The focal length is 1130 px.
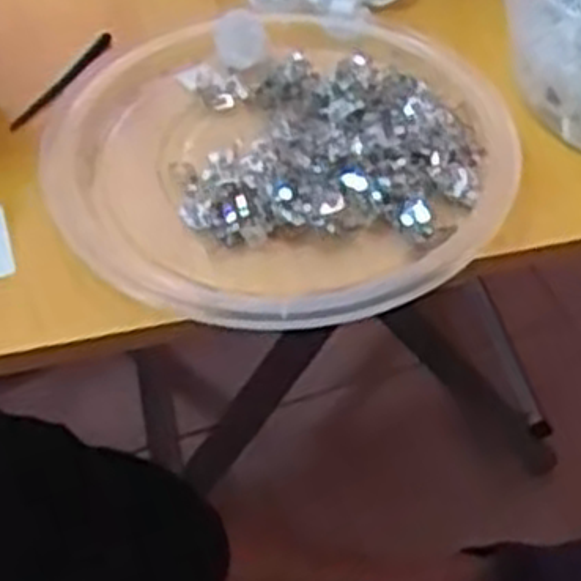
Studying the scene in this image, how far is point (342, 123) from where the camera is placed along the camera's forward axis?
606mm

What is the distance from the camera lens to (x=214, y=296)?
1.707 ft

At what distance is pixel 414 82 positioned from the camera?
24.98 inches

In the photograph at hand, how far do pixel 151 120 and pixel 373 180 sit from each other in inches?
5.33

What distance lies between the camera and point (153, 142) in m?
0.62

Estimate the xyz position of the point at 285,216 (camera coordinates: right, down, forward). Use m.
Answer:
(-0.002, -0.037, 0.566)

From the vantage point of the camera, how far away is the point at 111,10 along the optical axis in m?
0.76

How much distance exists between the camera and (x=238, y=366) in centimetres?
105.5

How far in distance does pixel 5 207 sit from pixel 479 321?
27.00 inches

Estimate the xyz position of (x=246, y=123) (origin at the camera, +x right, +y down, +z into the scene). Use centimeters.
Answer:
(-2.4, -9.1, 61.8)

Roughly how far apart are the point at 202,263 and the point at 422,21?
0.26 m

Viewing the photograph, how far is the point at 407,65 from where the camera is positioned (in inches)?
25.19

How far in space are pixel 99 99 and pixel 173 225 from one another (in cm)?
11.8

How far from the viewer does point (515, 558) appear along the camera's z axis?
87.2 centimetres

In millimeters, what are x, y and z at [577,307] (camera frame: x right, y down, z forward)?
(302, 19, 1171)

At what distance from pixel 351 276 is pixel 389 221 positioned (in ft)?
0.12

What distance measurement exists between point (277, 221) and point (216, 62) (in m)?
0.13

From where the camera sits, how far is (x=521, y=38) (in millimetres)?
617
